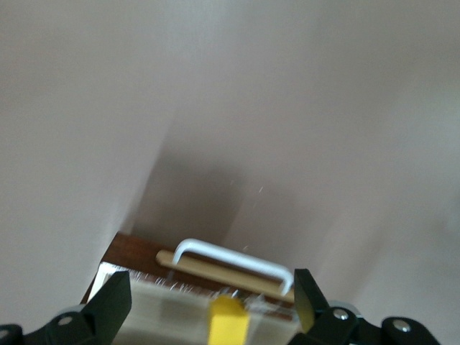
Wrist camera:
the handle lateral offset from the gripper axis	Left: 3.9 centimetres.
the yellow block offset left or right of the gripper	Right: 0.9 centimetres.
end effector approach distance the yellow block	18.3 centimetres.
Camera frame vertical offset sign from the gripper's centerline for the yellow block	Down.
